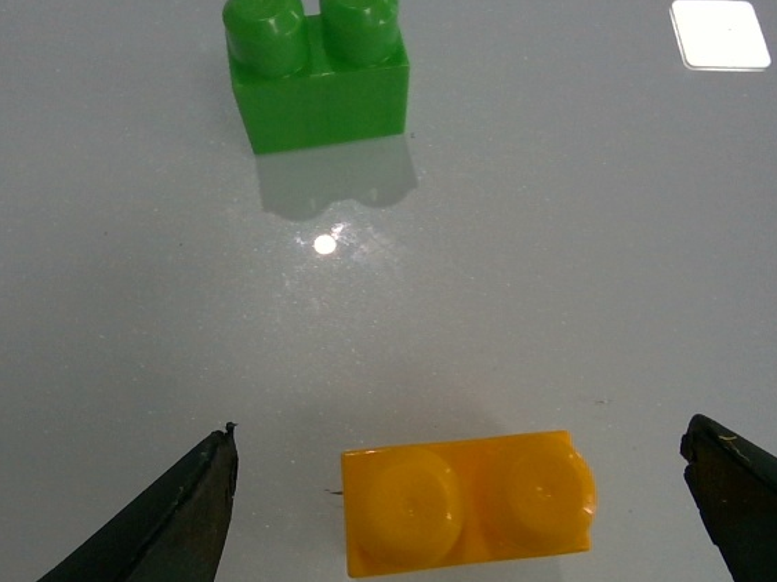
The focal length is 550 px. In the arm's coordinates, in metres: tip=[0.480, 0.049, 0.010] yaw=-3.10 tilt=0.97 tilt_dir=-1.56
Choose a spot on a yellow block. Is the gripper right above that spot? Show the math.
Yellow block: pixel (468, 502)
Going straight down, the gripper lands at: (425, 452)
Gap right in the picture: about 0.012 m
Gap up in the picture: about -0.009 m
Picture right, in the arm's axes = (cos(yaw), sin(yaw)) = (cos(-3.10), sin(-3.10)) = (-0.999, -0.042)
Picture up, in the arm's axes = (-sin(yaw), cos(yaw)) = (0.042, -0.999)
Move = gap right * picture right + gap up * picture up = 0.012 * (-0.999, -0.042) + (-0.009) * (0.042, -0.999) = (-0.012, 0.008) m
Target = tip + move = (0.480, 0.049) + (-0.012, 0.008) = (0.468, 0.057) m
Distance to move = sqrt((-0.012)^2 + 0.008^2) = 0.014 m
Lined up (within 0.02 m)? 0.014 < 0.02, so yes
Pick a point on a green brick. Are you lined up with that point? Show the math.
Green brick: pixel (318, 64)
Going straight down, the gripper lands at: (425, 452)
Gap right in the picture: about -0.035 m
Gap up in the picture: about 0.136 m
Picture right, in the arm's axes = (cos(yaw), sin(yaw)) = (cos(-3.10), sin(-3.10)) = (-0.999, -0.042)
Picture up, in the arm's axes = (-sin(yaw), cos(yaw)) = (0.042, -0.999)
Move = gap right * picture right + gap up * picture up = -0.035 * (-0.999, -0.042) + 0.136 * (0.042, -0.999) = (0.041, -0.134) m
Target = tip + move = (0.480, 0.049) + (0.041, -0.134) = (0.521, -0.085) m
Distance to move = sqrt(0.041^2 + (-0.134)^2) = 0.140 m
Lined up (within 0.02 m)? 0.140 >= 0.02, so no
